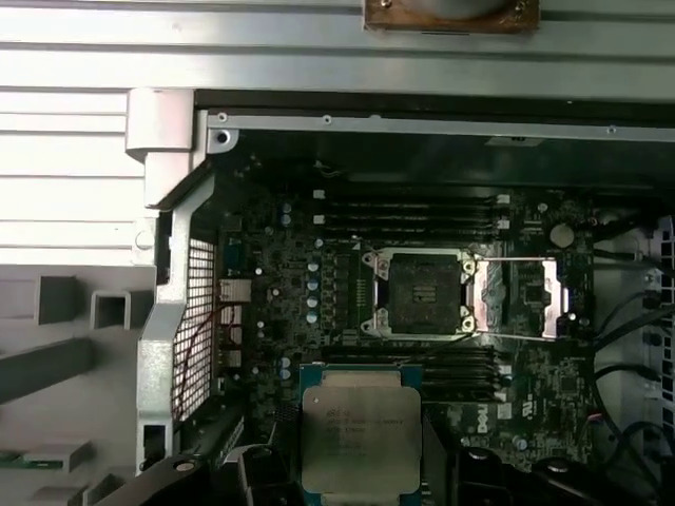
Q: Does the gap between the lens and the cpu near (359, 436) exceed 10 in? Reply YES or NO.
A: NO
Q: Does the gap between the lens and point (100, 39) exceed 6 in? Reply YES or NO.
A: YES
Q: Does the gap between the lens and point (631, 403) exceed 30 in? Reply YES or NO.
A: NO
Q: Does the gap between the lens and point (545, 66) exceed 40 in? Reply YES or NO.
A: NO
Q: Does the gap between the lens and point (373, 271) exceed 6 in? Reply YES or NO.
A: YES
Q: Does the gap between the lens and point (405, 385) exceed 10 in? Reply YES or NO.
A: NO
